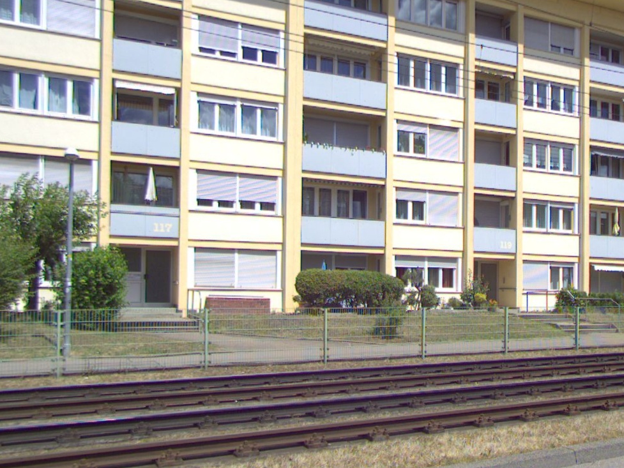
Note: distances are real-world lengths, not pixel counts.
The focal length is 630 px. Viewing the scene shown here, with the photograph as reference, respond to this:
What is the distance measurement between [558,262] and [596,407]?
69.1ft

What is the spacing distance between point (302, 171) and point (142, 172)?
18.5 feet

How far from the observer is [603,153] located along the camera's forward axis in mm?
30072

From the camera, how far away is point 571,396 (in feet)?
26.9

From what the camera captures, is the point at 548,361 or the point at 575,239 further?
the point at 575,239

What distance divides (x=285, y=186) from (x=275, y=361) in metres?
11.5

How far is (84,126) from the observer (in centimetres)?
2175

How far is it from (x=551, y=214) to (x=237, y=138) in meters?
14.7

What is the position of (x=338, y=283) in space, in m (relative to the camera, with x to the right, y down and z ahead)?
(0.93, 1.64, 21.54)

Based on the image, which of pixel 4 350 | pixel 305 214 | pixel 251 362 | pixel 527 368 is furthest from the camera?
pixel 305 214

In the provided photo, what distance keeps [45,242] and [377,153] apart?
1262 cm

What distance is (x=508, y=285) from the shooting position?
87.7ft

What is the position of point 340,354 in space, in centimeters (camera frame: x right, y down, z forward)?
(61, 250, 1344)

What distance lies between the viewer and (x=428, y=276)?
25995mm

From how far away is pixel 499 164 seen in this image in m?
26.7

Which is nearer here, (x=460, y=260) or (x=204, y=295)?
(x=204, y=295)

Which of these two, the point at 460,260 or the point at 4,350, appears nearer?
the point at 4,350

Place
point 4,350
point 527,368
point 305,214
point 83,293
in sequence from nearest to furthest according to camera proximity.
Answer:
point 527,368 → point 4,350 → point 83,293 → point 305,214

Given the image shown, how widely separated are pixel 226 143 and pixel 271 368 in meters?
12.5

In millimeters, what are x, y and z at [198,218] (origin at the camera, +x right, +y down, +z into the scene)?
(-3927, -494, 22669)

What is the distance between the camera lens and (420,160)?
25.7 meters

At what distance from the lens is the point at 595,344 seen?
16365mm

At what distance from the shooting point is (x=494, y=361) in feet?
43.5
